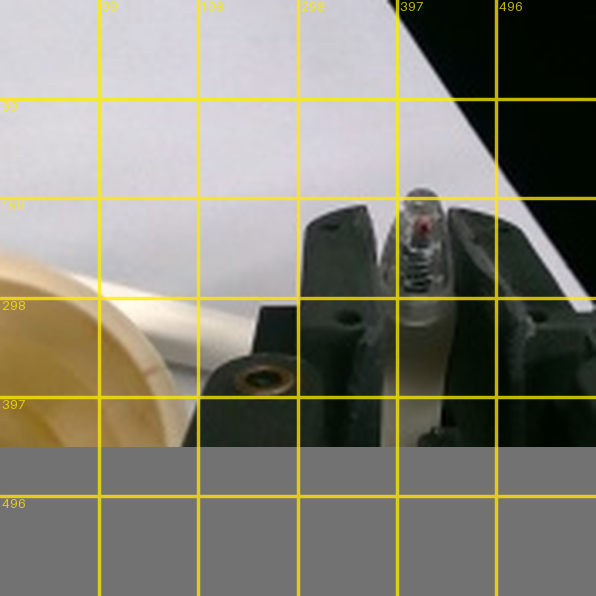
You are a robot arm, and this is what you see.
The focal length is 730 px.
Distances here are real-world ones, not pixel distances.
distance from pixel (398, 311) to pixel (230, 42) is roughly 35cm
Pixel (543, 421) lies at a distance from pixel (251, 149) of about 31cm.
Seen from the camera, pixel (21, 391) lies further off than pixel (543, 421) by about 13cm.
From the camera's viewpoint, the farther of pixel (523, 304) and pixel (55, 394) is pixel (55, 394).
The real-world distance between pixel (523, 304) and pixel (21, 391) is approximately 17cm.
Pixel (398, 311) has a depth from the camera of 10cm.
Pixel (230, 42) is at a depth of 42cm.
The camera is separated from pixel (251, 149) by 38cm.
